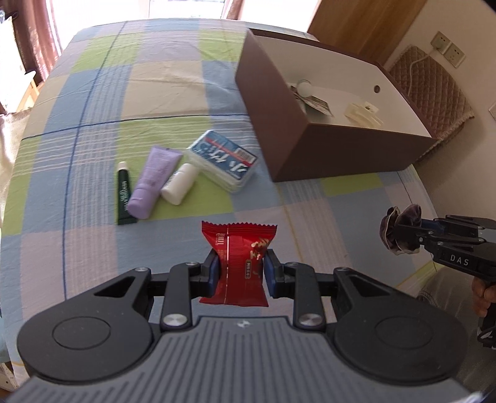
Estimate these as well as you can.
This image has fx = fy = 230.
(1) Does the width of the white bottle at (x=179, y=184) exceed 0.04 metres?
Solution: No.
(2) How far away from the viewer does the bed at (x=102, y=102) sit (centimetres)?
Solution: About 32.0 centimetres.
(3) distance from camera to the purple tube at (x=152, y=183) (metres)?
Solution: About 0.254 metres.
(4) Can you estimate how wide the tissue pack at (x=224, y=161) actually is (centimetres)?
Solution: About 5.9 centimetres.
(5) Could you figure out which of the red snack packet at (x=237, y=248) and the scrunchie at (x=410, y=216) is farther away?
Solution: The scrunchie.
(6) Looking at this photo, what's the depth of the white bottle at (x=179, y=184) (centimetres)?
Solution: About 26.1 centimetres.
